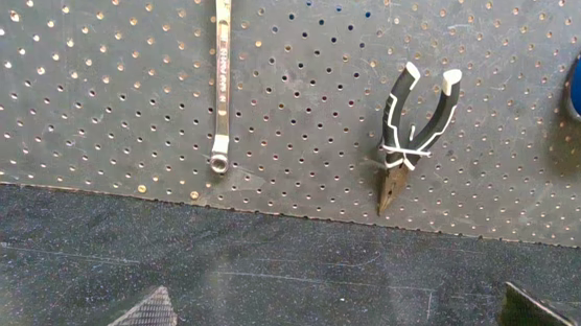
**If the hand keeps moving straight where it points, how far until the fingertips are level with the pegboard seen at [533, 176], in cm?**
~27.5 cm

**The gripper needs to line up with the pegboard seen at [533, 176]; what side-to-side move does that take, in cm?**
Right 20.8 cm

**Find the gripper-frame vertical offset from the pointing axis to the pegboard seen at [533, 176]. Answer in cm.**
Down 8.6 cm

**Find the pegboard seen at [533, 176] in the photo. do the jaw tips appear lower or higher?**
Lower

